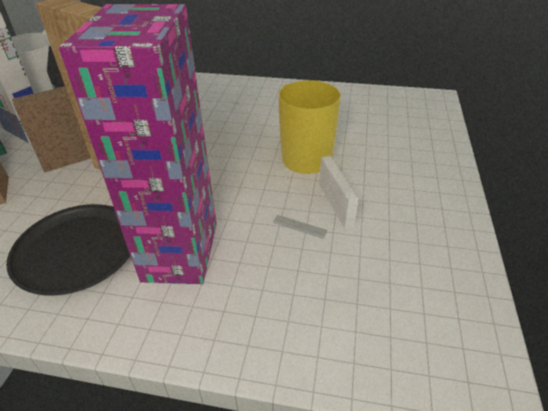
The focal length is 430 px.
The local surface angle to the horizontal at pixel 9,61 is 90°.
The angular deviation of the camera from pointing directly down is 49°.
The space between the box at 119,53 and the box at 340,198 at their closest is 5 inches.
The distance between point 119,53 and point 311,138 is 11 inches.
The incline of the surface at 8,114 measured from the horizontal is 90°.
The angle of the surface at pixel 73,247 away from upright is 90°.
